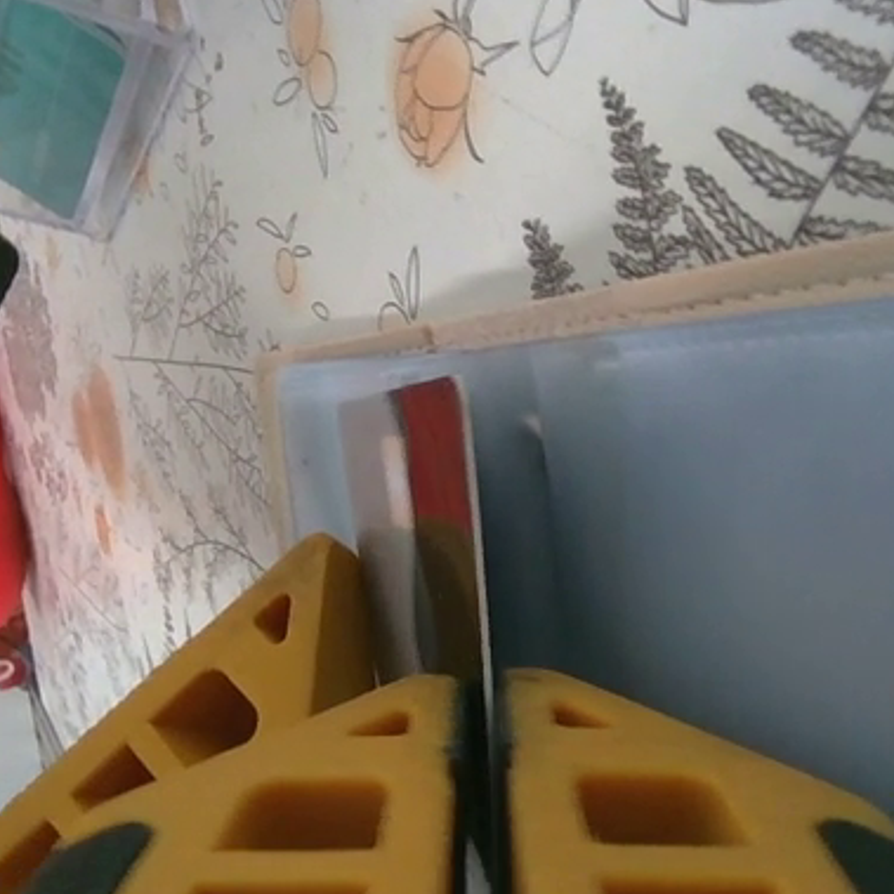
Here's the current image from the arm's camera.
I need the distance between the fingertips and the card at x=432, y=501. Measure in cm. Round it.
2 centimeters
